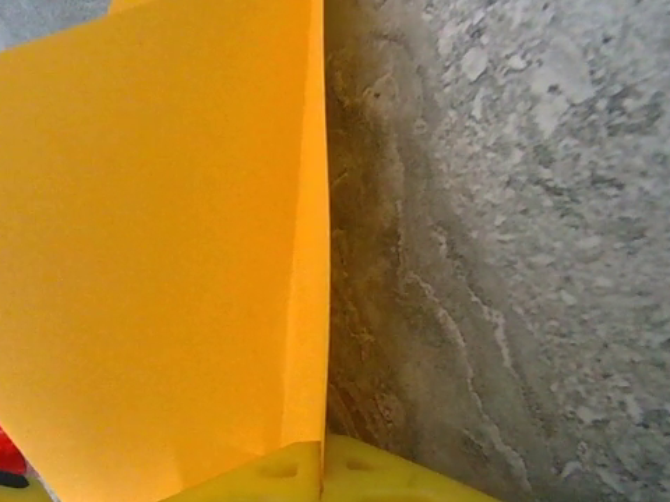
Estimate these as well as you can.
(1) Between point [515, 332] and point [67, 9], what's the distance?
[1] 5.0 inches
[2] 7.5 inches
Solution: 2
(2) Between point [493, 55] and point [173, 166], what's the distance?
[1] 5.1 inches
[2] 11.0 inches
[3] 2.3 inches
[4] 24.1 inches
Solution: 3
(3) Between point [69, 232] and point [339, 444], what's the distance?
[1] 2.5 inches
[2] 1.3 inches
[3] 0.4 inches
[4] 0.7 inches
Solution: 1
(4) Has point [173, 166] got more than 2 inches of space between it and the camera?
[1] Yes
[2] No
Solution: 1
